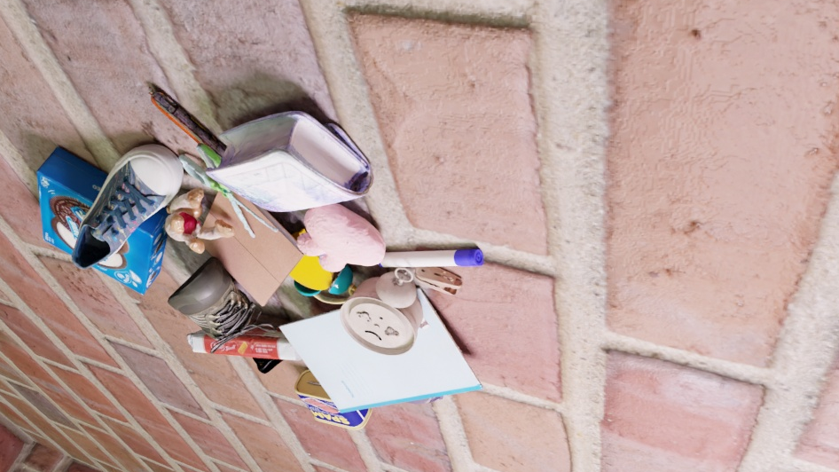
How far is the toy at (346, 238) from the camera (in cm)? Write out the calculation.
Endpoints: (297, 242), (384, 242)
Physical size: about 10.6 cm
Size in pixels = 384 - 297 = 87 px
Focal length: about 810 px
Distance = focal length * physical size / size in pixels = 810 * 10.6 / 87 = 98.7 cm
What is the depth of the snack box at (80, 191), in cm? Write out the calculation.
Endpoints: (37, 184), (163, 260)
Physical size: about 23.1 cm
Size in pixels = sqrt((163 - 37)^2 + (260 - 184)^2) = 147 px
Distance = focal length * physical size / size in pixels = 810 * 23.1 / 147 = 127.3 cm
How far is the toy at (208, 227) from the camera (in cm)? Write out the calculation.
Endpoints: (190, 189), (227, 238)
Physical size: about 8.4 cm
Size in pixels = sqrt((227 - 190)^2 + (238 - 189)^2) = 61 px
Distance = focal length * physical size / size in pixels = 810 * 8.4 / 61 = 111.5 cm
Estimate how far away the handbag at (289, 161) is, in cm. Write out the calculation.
Endpoints: (212, 177), (358, 147)
Physical size: about 16.7 cm
Size in pixels = sqrt((358 - 212)^2 + (177 - 147)^2) = 149 px
Distance = focal length * physical size / size in pixels = 810 * 16.7 / 149 = 90.8 cm
